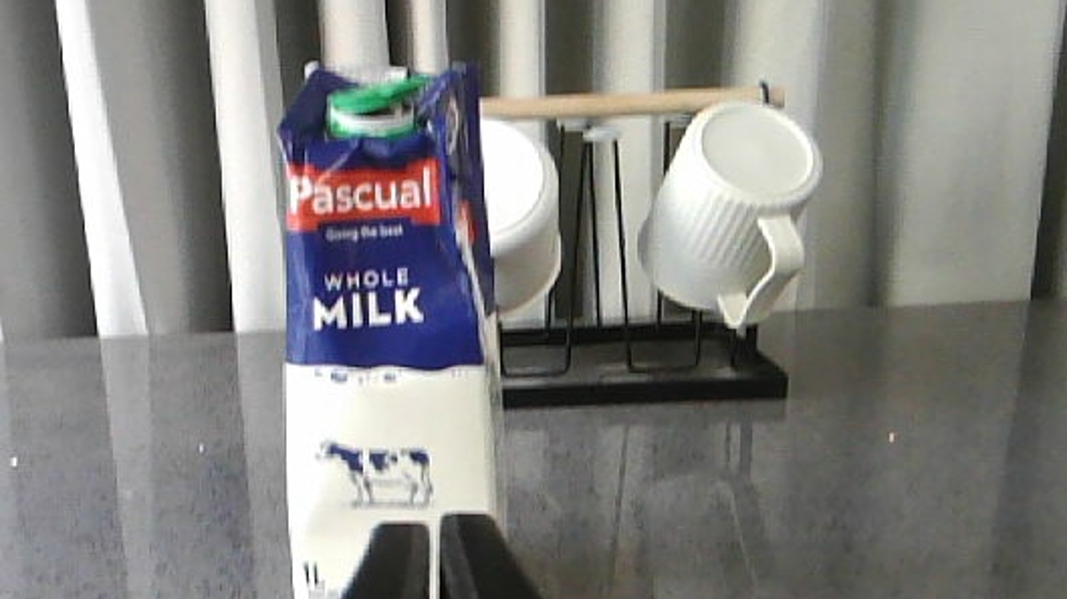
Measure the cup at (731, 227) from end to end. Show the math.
True span ≈ 11.8 cm
Opposite edges: (695, 307), (782, 114)
Apparent span = √((782 − 695)² + (307 − 114)²) = 212 px
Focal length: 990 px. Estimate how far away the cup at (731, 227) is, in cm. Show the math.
Depth = focal length × true span / apparent span = 990 × 11.8 / 212 = 55.1 cm
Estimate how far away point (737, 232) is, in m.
0.534
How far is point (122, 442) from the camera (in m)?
0.561
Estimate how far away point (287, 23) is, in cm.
72.8
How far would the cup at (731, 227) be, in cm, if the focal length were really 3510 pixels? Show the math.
Depth = focal length × true span / apparent span = 3510 × 11.8 / 212 = 195.4 cm
